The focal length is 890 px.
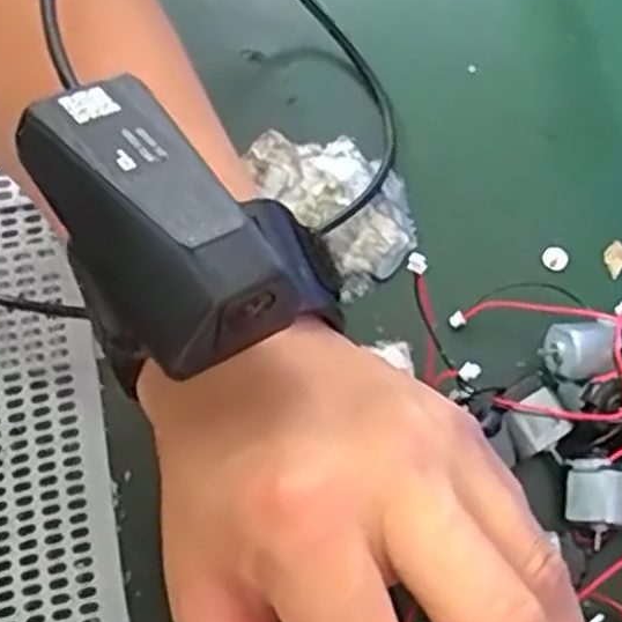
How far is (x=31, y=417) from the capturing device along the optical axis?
0.937 feet

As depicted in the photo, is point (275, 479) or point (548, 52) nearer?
point (275, 479)

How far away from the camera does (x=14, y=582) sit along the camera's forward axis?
0.876 ft

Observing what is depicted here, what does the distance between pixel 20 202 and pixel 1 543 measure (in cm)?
11.5

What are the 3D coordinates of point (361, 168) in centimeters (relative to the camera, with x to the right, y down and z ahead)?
(1.8, -5.0, 31.3)

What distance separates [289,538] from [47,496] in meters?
0.139

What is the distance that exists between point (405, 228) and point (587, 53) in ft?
0.335

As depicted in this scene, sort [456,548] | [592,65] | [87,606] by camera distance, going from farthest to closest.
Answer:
[592,65]
[87,606]
[456,548]

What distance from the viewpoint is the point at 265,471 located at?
0.559ft

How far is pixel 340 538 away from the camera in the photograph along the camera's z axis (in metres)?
0.162

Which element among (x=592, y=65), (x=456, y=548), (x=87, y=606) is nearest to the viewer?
(x=456, y=548)

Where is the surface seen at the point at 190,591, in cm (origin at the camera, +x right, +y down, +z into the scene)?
(-2.6, 6.1, 19.1)

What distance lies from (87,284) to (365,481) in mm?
81

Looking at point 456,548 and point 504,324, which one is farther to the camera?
point 504,324

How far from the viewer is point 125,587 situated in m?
0.267

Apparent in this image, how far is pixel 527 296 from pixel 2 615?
188mm

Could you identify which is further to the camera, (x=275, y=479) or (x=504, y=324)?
(x=504, y=324)

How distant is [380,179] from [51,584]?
0.169m

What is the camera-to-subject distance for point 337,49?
1.080 feet

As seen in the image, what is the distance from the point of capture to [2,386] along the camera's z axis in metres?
0.289

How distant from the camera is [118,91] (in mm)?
205

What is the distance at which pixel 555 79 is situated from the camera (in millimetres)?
336

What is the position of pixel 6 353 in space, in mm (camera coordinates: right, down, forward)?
(-98, 14, 292)
